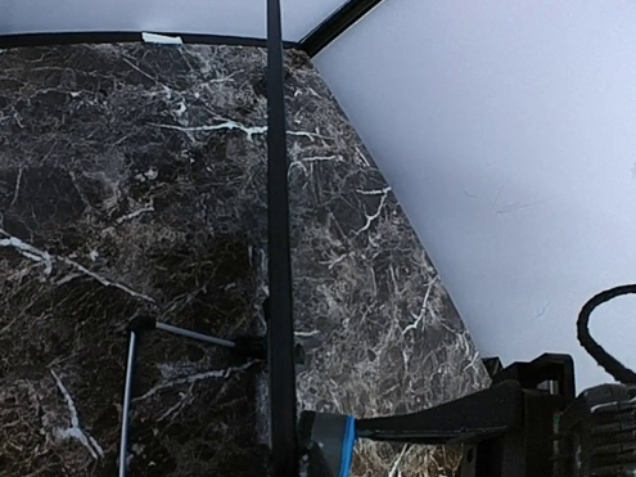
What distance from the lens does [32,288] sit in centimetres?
26.9

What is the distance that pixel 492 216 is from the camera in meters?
0.759

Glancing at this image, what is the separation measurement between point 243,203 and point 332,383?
21.7 cm

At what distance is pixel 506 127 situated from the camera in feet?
2.296

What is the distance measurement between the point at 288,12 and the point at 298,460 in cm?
71.5

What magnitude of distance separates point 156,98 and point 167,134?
0.047m

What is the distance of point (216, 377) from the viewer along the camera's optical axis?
0.357 m

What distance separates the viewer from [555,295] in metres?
0.734

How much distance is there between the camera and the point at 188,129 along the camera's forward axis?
0.454 meters

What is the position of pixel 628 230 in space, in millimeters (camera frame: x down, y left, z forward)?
(-9, -538, 633)

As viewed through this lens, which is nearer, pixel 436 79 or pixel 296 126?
pixel 296 126

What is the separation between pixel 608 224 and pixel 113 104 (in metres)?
0.759

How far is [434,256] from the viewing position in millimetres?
840

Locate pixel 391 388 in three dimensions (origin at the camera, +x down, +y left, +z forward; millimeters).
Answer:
(188, -94, 528)

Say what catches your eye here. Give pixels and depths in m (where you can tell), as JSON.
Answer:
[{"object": "wire stand", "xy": [126, 405]}, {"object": "board", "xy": [273, 174], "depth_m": 0.129}, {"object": "eraser", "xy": [330, 454]}]

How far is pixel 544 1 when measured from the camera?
593 mm

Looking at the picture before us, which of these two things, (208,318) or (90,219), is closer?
(90,219)
